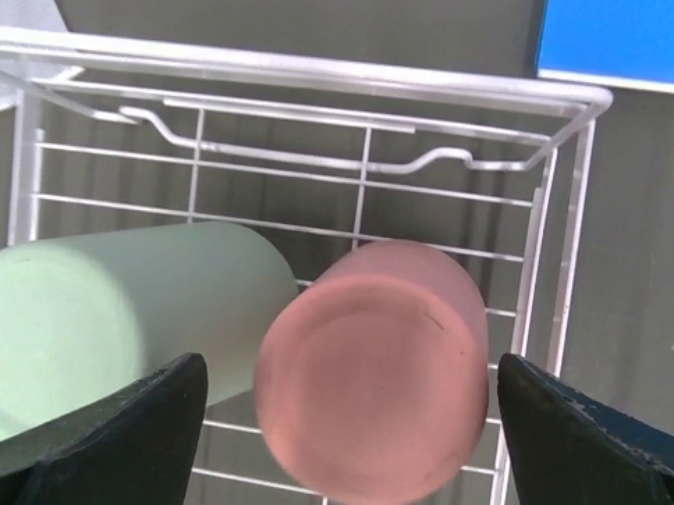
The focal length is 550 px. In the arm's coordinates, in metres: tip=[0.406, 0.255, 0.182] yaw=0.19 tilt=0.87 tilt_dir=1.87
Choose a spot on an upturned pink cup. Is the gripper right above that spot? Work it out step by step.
Upturned pink cup: pixel (372, 372)
Spot straight below the gripper: (351, 366)
Error right in the image ≈ 0.007 m
Error up in the image ≈ 0.001 m
Image right, in the arm's axes = (cos(yaw), sin(yaw)) = (cos(0.19), sin(0.19)) = (0.982, 0.189)
Image up, in the arm's axes = (-sin(yaw), cos(yaw)) = (-0.189, 0.982)
Move = error right × image right + error up × image up = 0.007 × (0.982, 0.189) + 0.001 × (-0.189, 0.982) = (0.007, 0.002) m
Goal = tip + move = (0.406, 0.255) + (0.007, 0.002) = (0.413, 0.257) m
Length of the move = √(0.007² + 0.002²) = 0.007 m
Lined up (within 0.02 m)? 0.007 < 0.02, so yes
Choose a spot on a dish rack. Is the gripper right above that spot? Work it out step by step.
Dish rack: pixel (337, 86)
Spot straight below the gripper: (351, 366)
Error right in the image ≈ -0.014 m
Error up in the image ≈ 0.097 m
Image right, in the arm's axes = (cos(yaw), sin(yaw)) = (cos(0.19), sin(0.19)) = (0.982, 0.189)
Image up, in the arm's axes = (-sin(yaw), cos(yaw)) = (-0.189, 0.982)
Move = error right × image right + error up × image up = -0.014 × (0.982, 0.189) + 0.097 × (-0.189, 0.982) = (-0.032, 0.093) m
Goal = tip + move = (0.406, 0.255) + (-0.032, 0.093) = (0.374, 0.348) m
Length of the move = √((-0.032)² + 0.093²) = 0.098 m
Lined up (within 0.02 m)? 0.098 ≥ 0.02, so no
